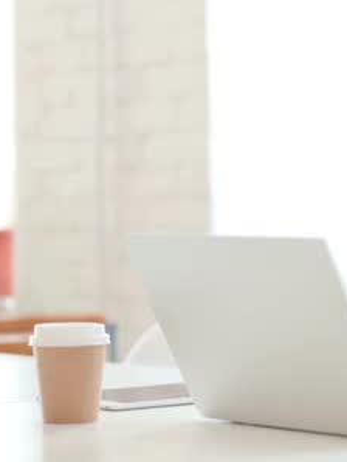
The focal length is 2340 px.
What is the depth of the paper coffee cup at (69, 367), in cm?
256.0
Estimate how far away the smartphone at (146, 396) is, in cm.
278.1
